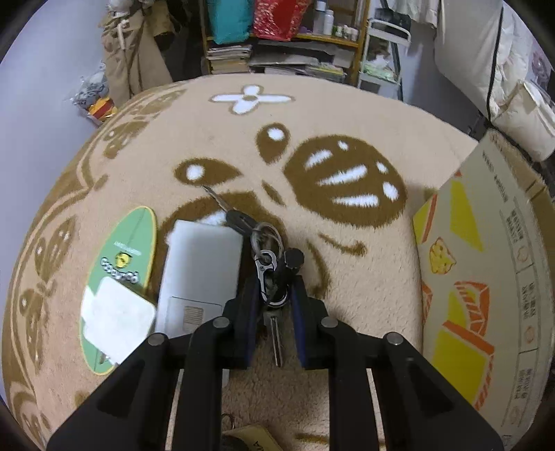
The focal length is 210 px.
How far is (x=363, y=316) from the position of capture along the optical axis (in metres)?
0.130

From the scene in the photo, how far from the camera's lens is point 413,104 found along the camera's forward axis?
3.251ft

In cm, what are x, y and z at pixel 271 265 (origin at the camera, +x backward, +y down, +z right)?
(-12.2, 2.2, -0.2)

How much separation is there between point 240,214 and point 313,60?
99.7 centimetres

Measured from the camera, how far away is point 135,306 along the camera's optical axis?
10.5 centimetres

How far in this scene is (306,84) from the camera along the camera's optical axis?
298mm

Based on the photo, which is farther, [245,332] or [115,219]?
[115,219]

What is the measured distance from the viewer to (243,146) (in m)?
0.202

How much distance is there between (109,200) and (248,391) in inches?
8.30

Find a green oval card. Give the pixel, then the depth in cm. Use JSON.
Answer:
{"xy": [121, 250], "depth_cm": 13.6}

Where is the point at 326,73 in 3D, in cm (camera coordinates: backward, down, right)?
(-78.5, -71.5, 24.2)

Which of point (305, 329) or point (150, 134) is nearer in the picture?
point (305, 329)

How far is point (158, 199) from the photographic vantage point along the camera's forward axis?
168 millimetres

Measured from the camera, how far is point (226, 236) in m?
0.141

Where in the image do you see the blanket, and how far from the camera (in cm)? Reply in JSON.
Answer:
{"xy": [347, 278], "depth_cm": 14.4}

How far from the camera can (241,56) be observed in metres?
0.716

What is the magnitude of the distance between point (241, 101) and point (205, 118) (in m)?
0.059

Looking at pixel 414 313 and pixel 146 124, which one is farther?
pixel 146 124

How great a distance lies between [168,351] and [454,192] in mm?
185
